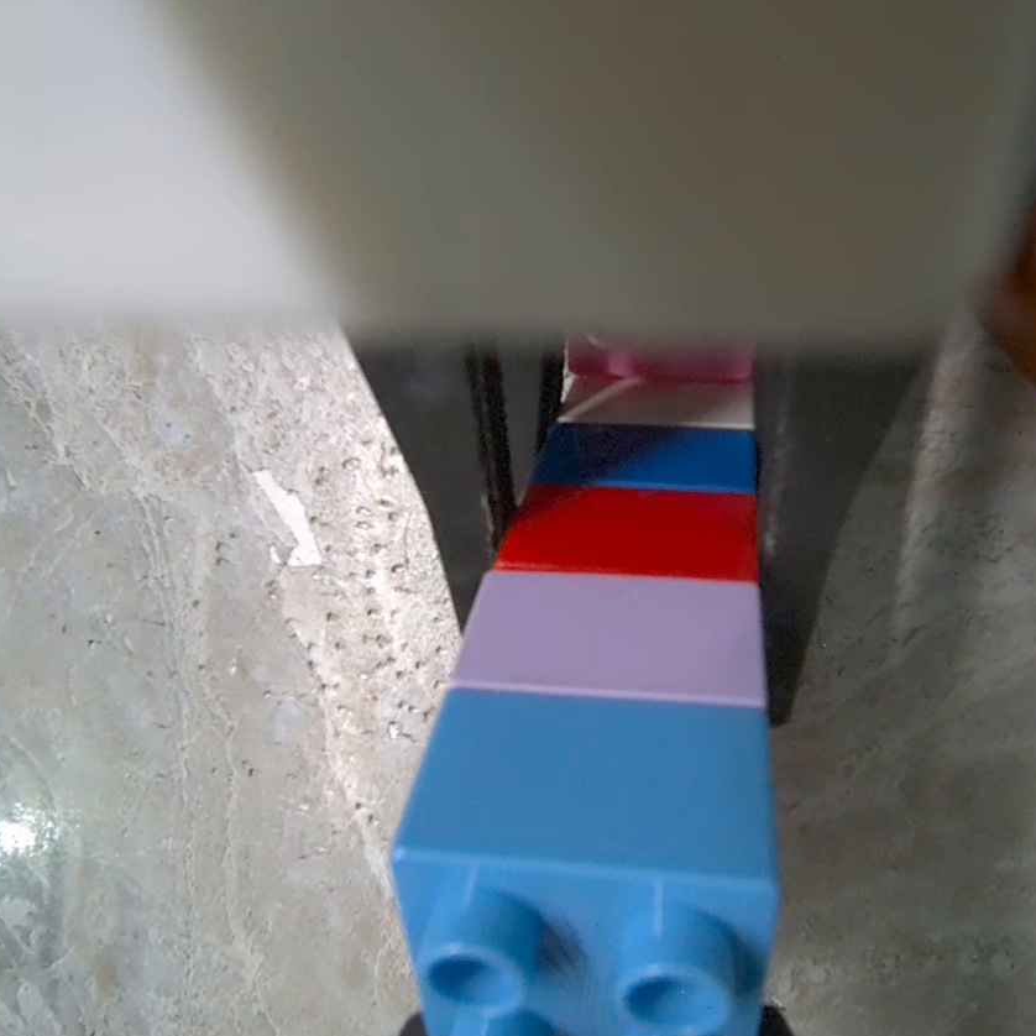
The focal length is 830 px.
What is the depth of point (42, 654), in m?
0.190
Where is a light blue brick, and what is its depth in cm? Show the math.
Position in the image: (592, 802)
Endpoints: (414, 971), (761, 994)
Apparent span = sqrt((761 - 414)**2 + (994 - 971)**2) = 348 px
Physical span ~ 3.0 cm
Depth = focal length * physical span / apparent span = 830 * 3.0 / 348 = 7.2 cm
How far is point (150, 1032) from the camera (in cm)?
19.6
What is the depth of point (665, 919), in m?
0.067
